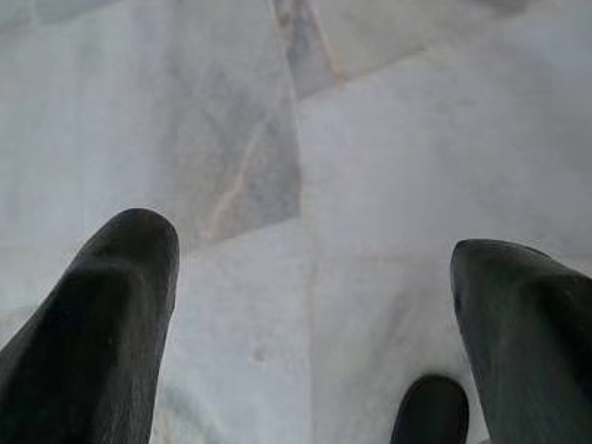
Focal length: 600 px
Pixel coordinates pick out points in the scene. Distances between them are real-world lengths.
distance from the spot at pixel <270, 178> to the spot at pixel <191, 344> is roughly 199 mm
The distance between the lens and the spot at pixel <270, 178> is 659 mm.
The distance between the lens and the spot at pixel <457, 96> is 657 mm.
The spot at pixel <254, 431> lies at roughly 617 mm from the camera.
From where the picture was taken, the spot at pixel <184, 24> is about 705 mm away.
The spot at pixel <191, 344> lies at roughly 637 mm from the camera.
